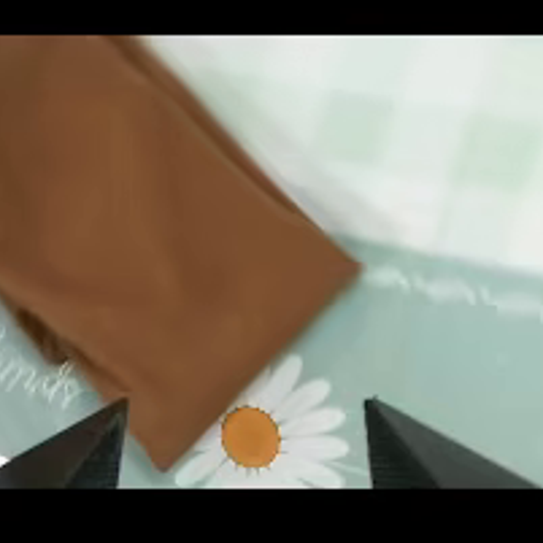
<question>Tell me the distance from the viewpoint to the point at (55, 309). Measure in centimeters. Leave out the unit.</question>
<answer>40.6</answer>
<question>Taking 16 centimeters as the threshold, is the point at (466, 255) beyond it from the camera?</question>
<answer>yes</answer>
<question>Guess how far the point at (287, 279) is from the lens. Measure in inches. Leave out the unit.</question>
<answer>14.6</answer>
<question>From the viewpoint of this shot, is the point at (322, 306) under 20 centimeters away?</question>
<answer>no</answer>
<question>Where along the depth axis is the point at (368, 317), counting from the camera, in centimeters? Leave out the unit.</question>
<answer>36.3</answer>
